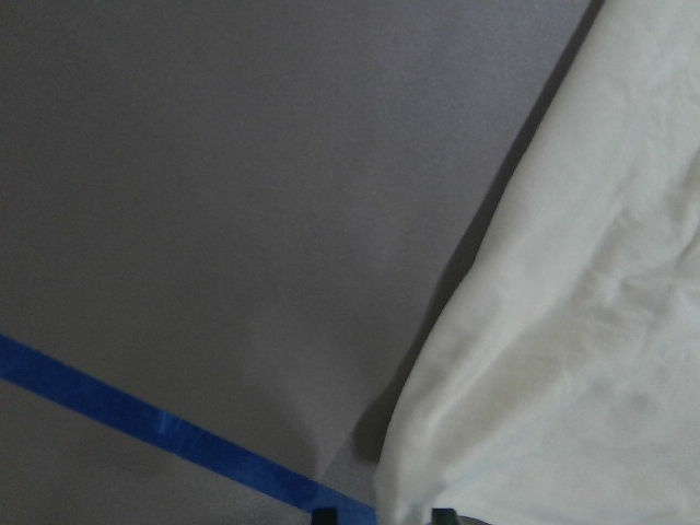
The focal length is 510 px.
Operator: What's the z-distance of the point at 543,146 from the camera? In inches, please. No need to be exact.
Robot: The point at 543,146 sits about 7 inches away.
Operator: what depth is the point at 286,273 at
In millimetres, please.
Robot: I'd estimate 150 millimetres.
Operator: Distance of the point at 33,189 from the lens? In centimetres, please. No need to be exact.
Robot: It's about 13 centimetres away.
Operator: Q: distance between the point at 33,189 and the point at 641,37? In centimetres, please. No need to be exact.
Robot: About 20 centimetres.
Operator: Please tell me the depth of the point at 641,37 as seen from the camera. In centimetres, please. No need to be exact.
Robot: 18 centimetres, roughly.
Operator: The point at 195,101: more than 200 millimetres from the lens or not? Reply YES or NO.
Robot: NO
